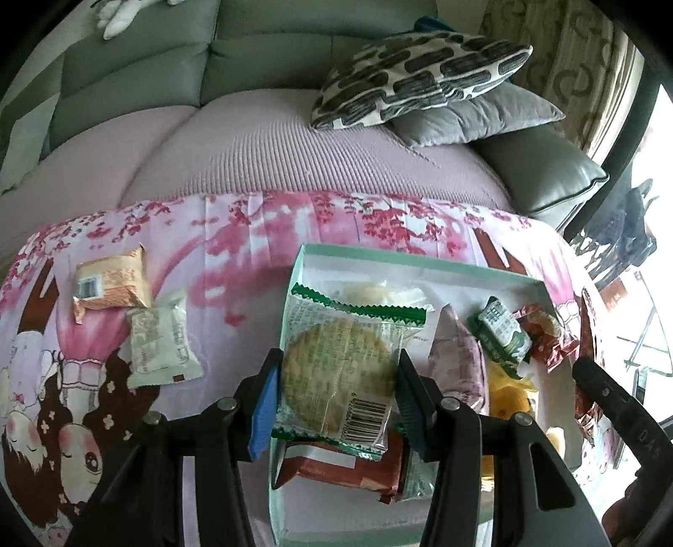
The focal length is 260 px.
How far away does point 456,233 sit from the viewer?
0.970 ft

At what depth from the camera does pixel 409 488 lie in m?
0.124

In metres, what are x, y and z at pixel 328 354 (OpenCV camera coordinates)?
(-0.003, 0.026, 0.101)

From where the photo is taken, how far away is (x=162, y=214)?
0.816 feet

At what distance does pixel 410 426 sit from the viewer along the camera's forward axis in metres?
0.081

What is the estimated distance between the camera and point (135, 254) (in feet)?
0.615

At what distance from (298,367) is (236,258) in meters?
0.165

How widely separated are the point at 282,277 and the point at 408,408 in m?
0.170

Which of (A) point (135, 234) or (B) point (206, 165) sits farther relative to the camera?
(B) point (206, 165)

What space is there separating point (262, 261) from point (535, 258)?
0.383m

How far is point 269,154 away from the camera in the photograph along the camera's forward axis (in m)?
0.339

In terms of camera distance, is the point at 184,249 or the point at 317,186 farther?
the point at 317,186

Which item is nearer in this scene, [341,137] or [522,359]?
[522,359]

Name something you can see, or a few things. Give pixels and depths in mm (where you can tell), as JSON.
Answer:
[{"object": "pale green box", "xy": [420, 262], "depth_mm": 233}, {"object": "clear green-edged cracker packet", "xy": [340, 370]}, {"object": "grey sofa", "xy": [252, 139], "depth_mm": 356}, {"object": "pink cartoon cloth", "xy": [236, 235], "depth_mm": 246}, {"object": "whitish packet", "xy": [160, 341], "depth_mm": 161}, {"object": "orange packet", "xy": [112, 288]}]

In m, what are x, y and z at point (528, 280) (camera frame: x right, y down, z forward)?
(0.228, -0.012, 0.243)

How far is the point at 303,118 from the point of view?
0.400 metres

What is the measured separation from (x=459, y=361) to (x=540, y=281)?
20.6cm

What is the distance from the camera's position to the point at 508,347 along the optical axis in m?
0.188
